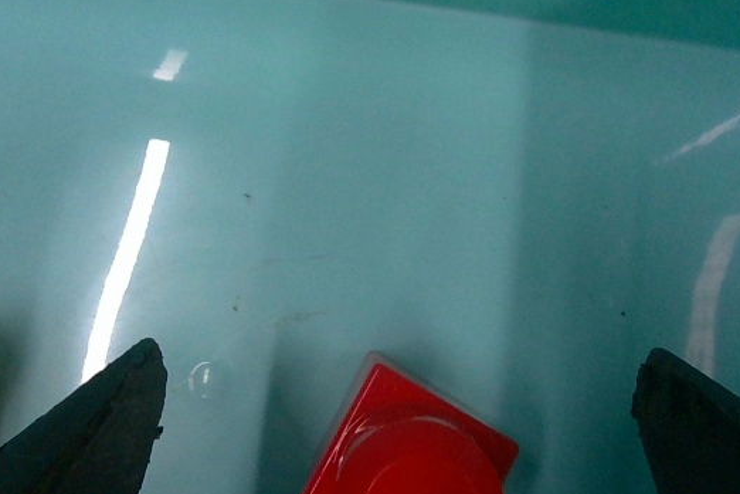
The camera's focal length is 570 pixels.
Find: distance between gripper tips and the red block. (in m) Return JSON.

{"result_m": 0.021}

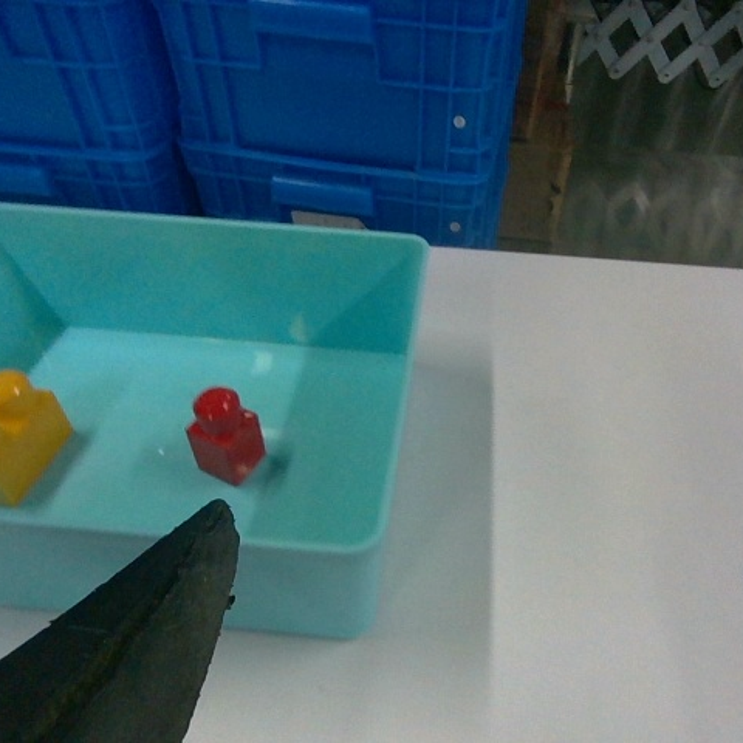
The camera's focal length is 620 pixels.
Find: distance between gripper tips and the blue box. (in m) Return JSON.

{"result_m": 0.358}

